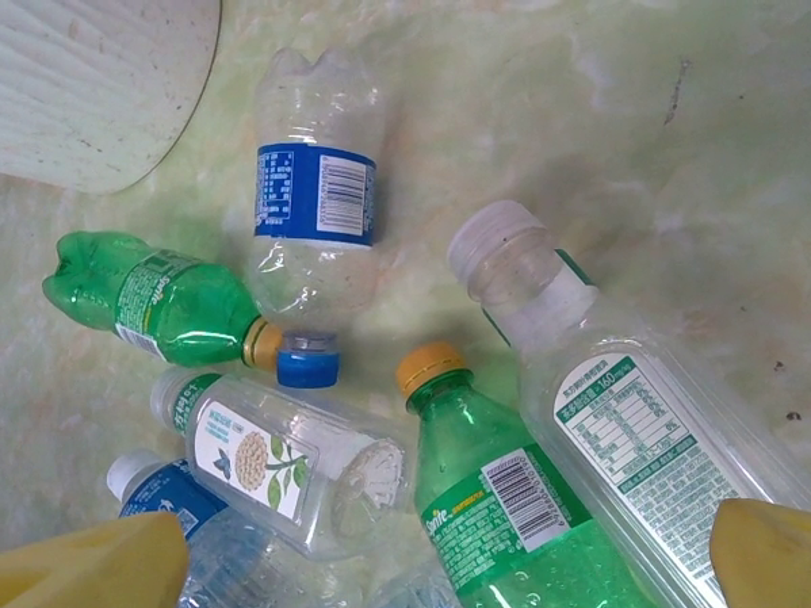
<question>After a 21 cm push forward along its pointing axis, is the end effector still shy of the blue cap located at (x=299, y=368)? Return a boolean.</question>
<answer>False</answer>
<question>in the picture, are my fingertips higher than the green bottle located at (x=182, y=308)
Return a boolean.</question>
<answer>False.</answer>
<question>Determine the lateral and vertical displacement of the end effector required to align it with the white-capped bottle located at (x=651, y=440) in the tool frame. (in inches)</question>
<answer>Right by 2 in, down by 1 in.</answer>
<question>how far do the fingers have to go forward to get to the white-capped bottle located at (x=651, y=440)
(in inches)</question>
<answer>2 in.</answer>
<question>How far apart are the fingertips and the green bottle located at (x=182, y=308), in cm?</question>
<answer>23 cm.</answer>
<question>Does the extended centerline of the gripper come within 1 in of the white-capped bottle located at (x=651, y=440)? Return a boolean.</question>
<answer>False</answer>
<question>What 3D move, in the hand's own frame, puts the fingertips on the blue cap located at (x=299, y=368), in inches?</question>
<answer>Left by 3 in, down by 2 in, forward by 6 in.</answer>
